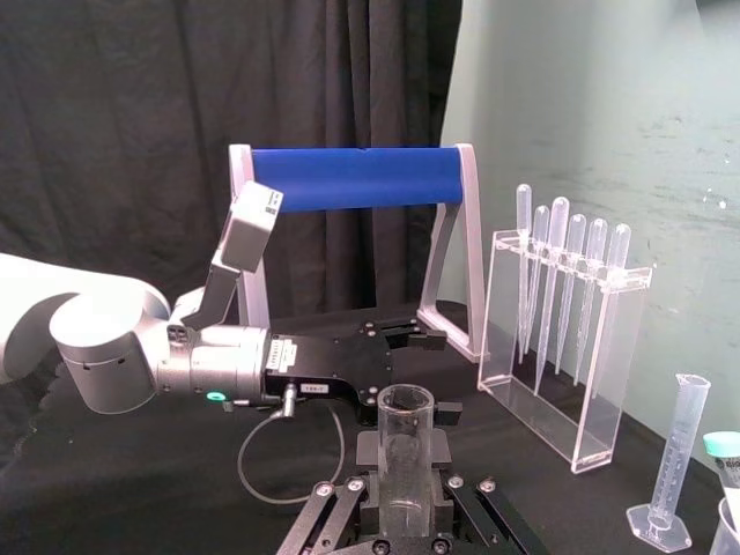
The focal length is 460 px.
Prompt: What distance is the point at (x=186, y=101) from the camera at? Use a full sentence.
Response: Measured from the camera, the point at (x=186, y=101) is 105.5 cm away.

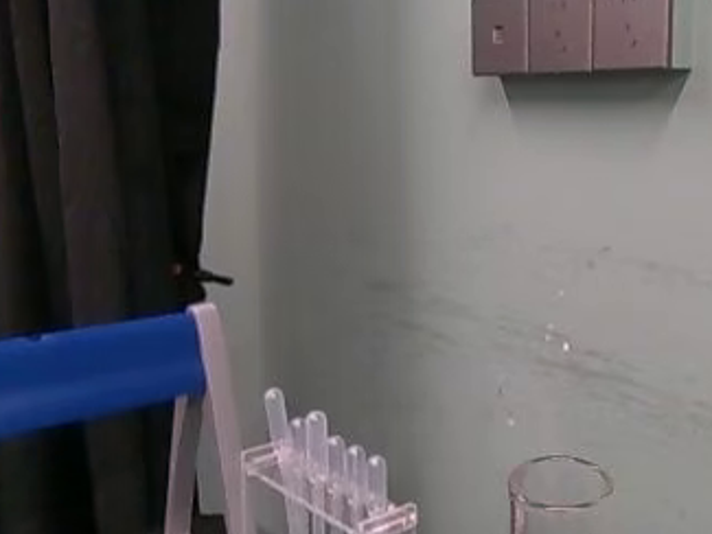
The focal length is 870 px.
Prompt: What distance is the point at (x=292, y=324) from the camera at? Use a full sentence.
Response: Measured from the camera, the point at (x=292, y=324) is 143.4 cm away.

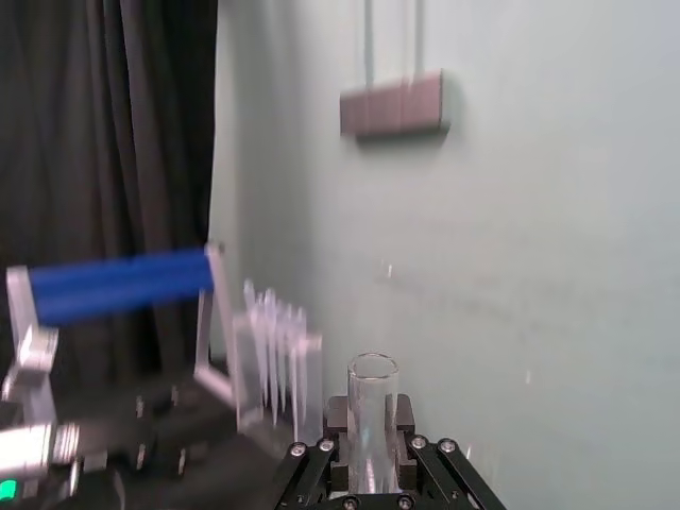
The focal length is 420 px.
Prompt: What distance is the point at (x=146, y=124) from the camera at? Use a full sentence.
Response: Measured from the camera, the point at (x=146, y=124) is 89.1 cm away.

